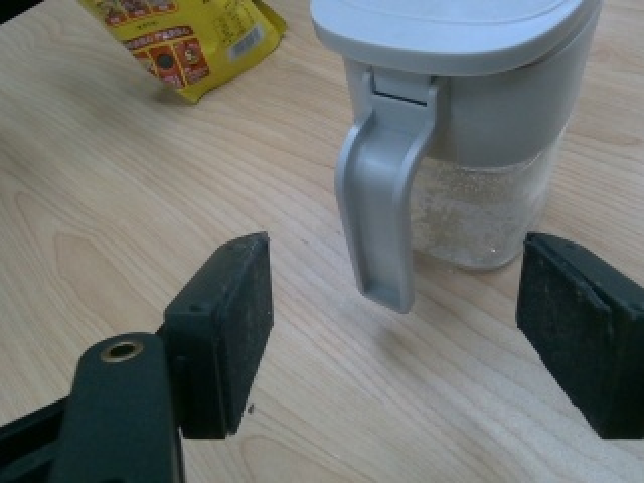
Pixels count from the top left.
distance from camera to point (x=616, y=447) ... 0.14 metres.
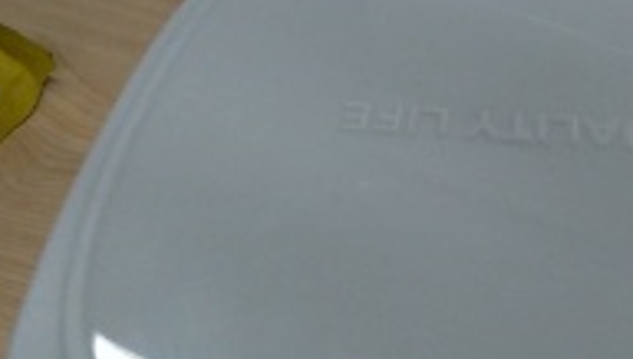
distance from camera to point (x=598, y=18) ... 0.11 metres.
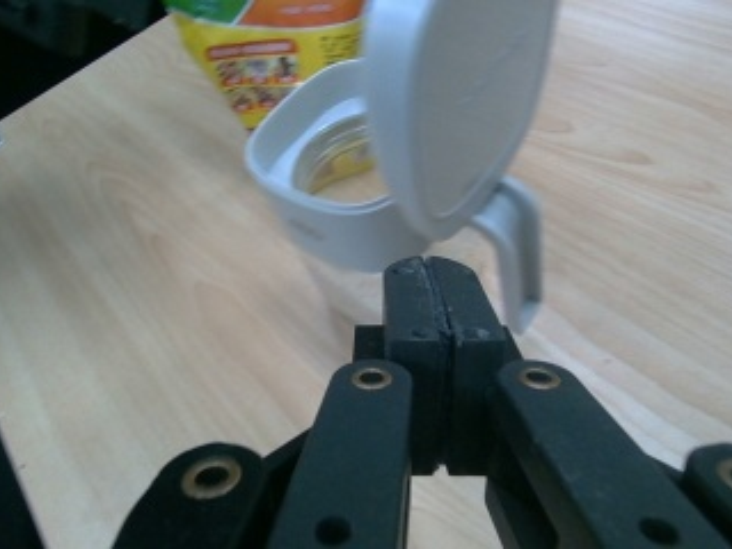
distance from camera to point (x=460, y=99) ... 0.12 metres.
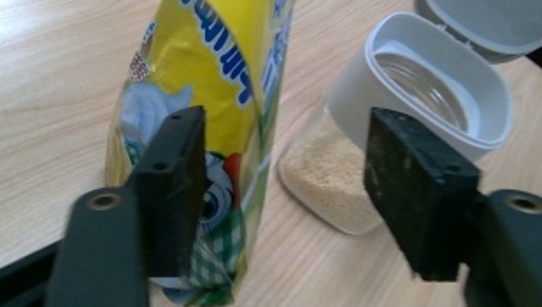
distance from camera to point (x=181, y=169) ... 0.08 metres.
